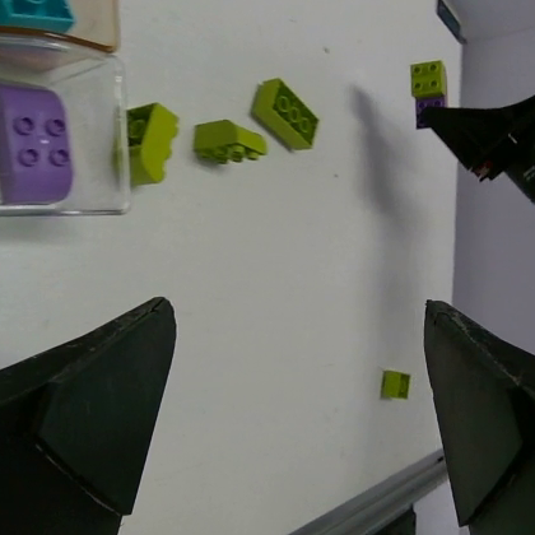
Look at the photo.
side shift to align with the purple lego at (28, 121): Left by 14 centimeters.
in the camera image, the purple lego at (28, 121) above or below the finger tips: Above.
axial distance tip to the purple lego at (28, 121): 13 centimeters.
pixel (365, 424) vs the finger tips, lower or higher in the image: Lower.
